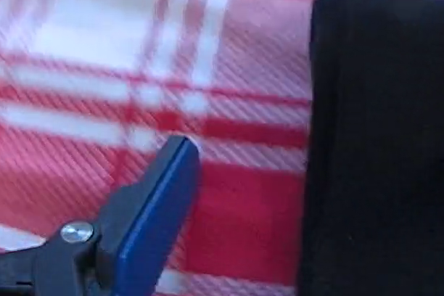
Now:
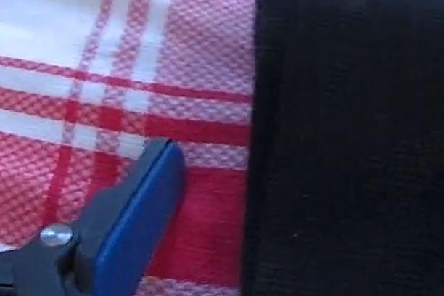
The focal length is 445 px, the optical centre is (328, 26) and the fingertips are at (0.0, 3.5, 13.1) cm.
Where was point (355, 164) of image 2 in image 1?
[406, 170]
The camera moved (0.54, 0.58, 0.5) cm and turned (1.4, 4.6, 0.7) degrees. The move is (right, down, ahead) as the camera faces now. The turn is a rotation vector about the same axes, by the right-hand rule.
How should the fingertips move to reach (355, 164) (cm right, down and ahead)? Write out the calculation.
Match in image 1: (406, 170)
Lens distortion: too large to triangulate
Estimated depth ≈ 10.8 cm
Right of the camera ≈ 0.7 cm
Down from the camera ≈ 3.5 cm
Offset = (right, down, depth) - fingertips = (0.7, 3.5, 10.8) - (0.0, 3.5, 13.1) = (0.7, 0.0, -2.3) cm
Is that point where the fingertips would close? yes
